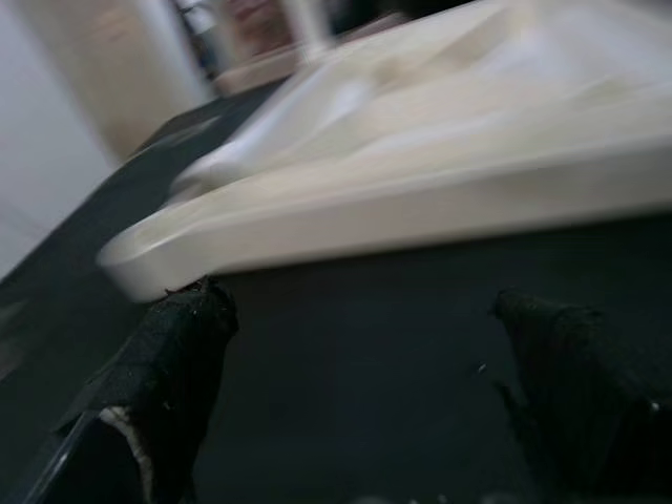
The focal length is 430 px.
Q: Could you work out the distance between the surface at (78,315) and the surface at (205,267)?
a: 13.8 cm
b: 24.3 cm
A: a
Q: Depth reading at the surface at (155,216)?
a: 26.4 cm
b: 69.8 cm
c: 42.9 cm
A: a
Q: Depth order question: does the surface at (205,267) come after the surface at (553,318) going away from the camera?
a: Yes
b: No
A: a
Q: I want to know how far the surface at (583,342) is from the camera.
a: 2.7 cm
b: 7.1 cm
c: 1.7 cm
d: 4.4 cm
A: b
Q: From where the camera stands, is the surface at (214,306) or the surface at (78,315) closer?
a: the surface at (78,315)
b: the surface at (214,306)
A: b
